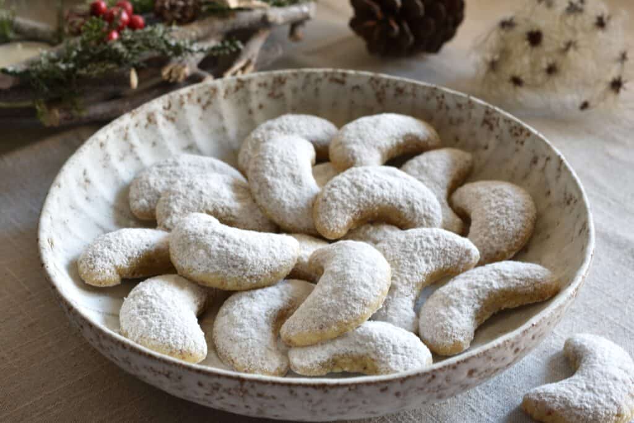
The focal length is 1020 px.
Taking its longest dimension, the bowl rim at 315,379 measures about 22.6 centimeters.
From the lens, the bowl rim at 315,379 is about 39.9 centimeters away.
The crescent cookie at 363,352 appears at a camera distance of 43.3 centimeters.
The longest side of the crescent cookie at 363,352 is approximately 5.8 centimeters.
